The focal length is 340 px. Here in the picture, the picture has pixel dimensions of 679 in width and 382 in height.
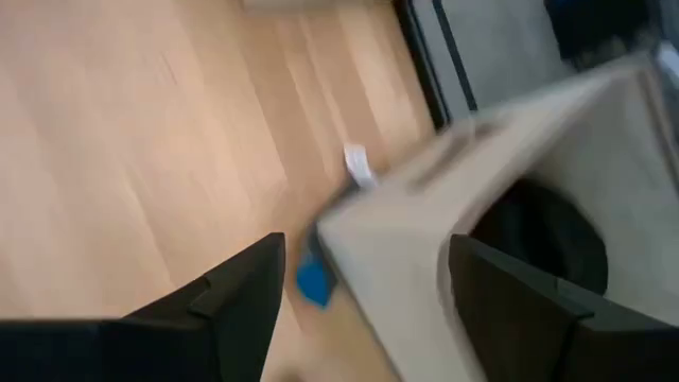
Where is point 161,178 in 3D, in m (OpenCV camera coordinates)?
(-0.166, -0.011, 0.318)

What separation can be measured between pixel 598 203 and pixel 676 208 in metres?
0.065

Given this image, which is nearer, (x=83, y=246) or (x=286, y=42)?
(x=83, y=246)

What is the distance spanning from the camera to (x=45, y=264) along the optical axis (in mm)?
269

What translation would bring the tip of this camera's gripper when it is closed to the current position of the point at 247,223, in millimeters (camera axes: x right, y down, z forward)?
(-105, 15, 243)

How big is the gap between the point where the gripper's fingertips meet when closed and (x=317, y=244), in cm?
28.0

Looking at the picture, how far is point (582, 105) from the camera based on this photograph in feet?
0.883

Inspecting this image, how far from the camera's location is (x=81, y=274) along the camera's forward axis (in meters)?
0.280

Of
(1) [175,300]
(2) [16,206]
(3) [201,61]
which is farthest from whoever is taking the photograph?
(3) [201,61]

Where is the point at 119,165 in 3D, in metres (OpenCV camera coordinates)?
(-0.196, -0.023, 0.303)

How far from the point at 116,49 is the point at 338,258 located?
29.6cm

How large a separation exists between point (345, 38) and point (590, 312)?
44.4cm

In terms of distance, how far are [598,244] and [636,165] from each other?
0.107 meters

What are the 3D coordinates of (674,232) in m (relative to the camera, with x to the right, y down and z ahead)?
(0.338, 0.043, 0.342)

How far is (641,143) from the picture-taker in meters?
0.327

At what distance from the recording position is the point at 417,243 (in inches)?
9.26

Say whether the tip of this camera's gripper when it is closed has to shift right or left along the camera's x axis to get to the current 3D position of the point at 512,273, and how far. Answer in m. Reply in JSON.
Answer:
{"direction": "right", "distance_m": 0.028}

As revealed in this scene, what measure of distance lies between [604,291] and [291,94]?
452 millimetres

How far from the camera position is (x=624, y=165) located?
0.347 metres

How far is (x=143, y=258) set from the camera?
11.94 inches

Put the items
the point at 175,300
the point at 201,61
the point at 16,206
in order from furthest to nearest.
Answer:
the point at 201,61 → the point at 16,206 → the point at 175,300

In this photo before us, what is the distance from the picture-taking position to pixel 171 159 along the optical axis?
324 millimetres

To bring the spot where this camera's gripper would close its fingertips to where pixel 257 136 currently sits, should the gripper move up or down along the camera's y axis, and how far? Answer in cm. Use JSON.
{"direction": "up", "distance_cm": 7.7}

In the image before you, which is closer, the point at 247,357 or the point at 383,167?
the point at 247,357

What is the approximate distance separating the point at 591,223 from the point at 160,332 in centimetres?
48.6

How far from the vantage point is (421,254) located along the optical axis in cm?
23.4
